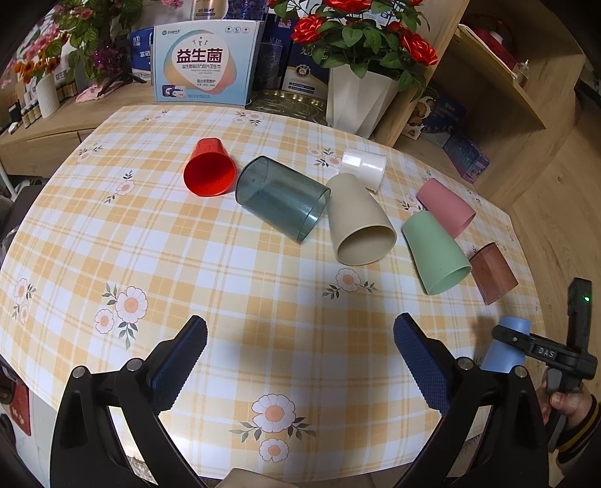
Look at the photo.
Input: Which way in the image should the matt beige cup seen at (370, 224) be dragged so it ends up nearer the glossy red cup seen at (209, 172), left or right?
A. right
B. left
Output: B
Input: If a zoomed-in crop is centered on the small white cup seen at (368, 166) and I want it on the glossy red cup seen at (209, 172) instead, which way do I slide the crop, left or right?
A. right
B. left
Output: B
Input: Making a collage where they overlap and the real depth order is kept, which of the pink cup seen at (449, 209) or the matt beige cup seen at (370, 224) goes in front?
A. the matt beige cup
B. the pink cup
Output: A
